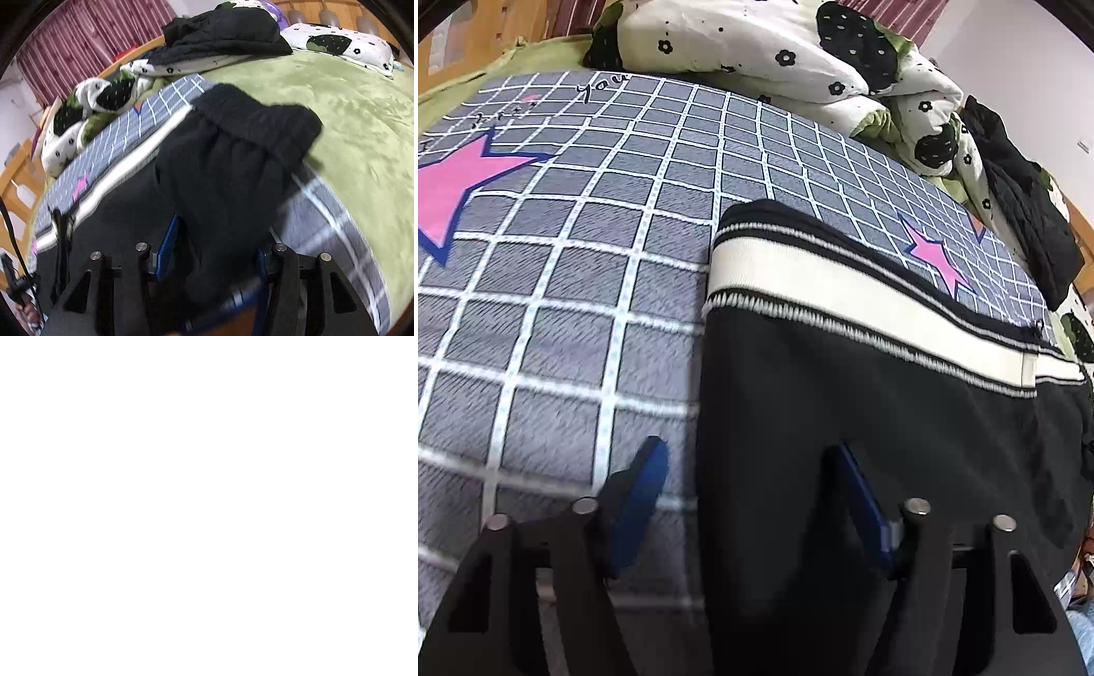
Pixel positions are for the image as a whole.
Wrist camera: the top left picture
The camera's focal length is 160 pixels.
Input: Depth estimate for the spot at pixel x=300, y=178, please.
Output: Around 11.7 cm.
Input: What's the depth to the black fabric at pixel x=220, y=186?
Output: 10.8 cm, roughly.
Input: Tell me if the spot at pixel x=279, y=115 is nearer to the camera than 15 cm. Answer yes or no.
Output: Yes
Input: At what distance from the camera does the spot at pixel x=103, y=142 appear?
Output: I'd estimate 40.7 cm.
